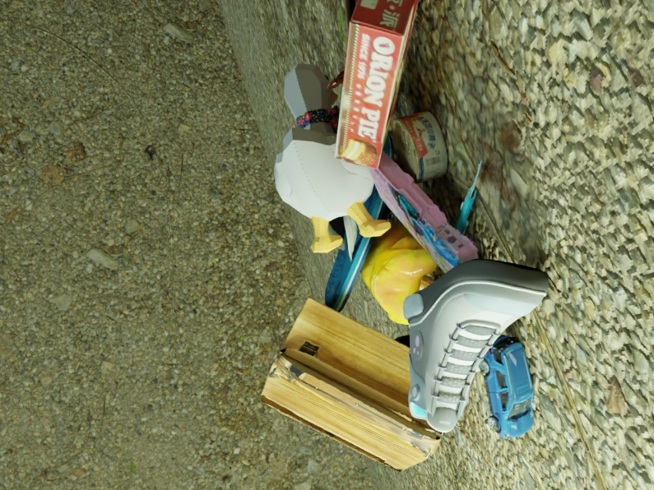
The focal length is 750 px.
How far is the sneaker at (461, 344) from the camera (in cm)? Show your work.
Edge pixels: (520, 265), (414, 418)
Physical size parallel to the image plane ≈ 19.5 cm
Size in pixels = √((520 − 414)² + (418 − 265)²) = 186 px
Depth = focal length × physical size ÷ size in pixels = 750 × 19.5 ÷ 186 = 78.6 cm
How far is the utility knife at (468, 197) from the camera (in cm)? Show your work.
Edge pixels: (480, 160), (459, 232)
Physical size parallel to the image plane ≈ 8.6 cm
Size in pixels = √((480 − 459)² + (232 − 160)²) = 75 px
Depth = focal length × physical size ÷ size in pixels = 750 × 8.6 ÷ 75 = 86.0 cm
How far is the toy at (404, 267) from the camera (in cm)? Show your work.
Edge pixels: (395, 222), (406, 324)
Physical size parallel to the image plane ≈ 15.5 cm
Size in pixels = √((406 − 395)² + (324 − 222)²) = 103 px
Depth = focal length × physical size ÷ size in pixels = 750 × 15.5 ÷ 103 = 112.9 cm
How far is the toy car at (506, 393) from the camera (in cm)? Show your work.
Edge pixels: (500, 336), (514, 437)
Physical size parallel to the image plane ≈ 11.7 cm
Size in pixels = √((514 − 500)² + (437 − 336)²) = 102 px
Depth = focal length × physical size ÷ size in pixels = 750 × 11.7 ÷ 102 = 86.0 cm
